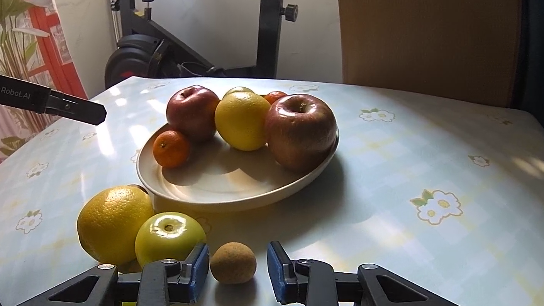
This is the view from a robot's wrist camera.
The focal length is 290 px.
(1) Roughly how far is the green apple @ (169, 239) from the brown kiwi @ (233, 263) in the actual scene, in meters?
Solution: Somewhere around 0.040 m.
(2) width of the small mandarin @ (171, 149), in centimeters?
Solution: Just about 3.9 cm.
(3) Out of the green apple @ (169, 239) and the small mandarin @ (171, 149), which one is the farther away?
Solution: It's the small mandarin.
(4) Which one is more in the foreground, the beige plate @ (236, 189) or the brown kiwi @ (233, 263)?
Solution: That would be the brown kiwi.
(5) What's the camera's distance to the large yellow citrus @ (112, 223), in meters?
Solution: Roughly 0.181 m.
